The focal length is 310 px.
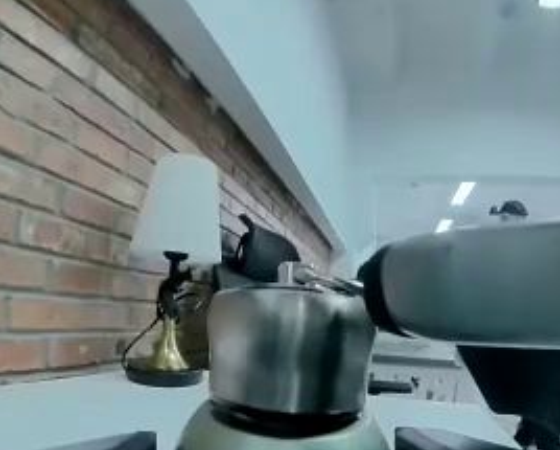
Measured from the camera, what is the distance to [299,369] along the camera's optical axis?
0.07 metres

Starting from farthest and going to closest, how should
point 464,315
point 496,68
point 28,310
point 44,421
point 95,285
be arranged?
1. point 496,68
2. point 95,285
3. point 28,310
4. point 44,421
5. point 464,315

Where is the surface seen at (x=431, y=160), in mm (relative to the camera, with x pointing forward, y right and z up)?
(2661, 1317, 599)

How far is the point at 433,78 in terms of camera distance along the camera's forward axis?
109.09 inches

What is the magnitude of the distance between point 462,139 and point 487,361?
9.940 feet

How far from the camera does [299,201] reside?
5.212 ft

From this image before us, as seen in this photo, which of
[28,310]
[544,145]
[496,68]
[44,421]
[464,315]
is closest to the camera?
[464,315]

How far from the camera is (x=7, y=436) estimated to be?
195 mm

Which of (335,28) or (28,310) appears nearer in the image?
(28,310)

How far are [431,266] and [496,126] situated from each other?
10.627 ft

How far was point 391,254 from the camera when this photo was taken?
77 mm

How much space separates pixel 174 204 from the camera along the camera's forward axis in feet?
1.66

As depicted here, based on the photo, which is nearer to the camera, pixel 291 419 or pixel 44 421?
pixel 291 419

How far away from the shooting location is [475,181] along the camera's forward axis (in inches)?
101.73

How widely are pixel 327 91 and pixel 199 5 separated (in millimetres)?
1427

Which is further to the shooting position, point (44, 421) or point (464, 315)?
point (44, 421)

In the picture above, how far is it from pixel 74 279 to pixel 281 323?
0.51m

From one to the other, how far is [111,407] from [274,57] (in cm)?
105.8

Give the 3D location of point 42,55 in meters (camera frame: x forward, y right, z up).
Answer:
(0.415, -0.364, 0.280)

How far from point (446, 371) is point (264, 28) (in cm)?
127.3

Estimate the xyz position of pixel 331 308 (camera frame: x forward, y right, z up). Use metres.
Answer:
(0.081, 0.014, -0.022)

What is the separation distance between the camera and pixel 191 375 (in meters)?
0.46

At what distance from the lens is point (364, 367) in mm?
86
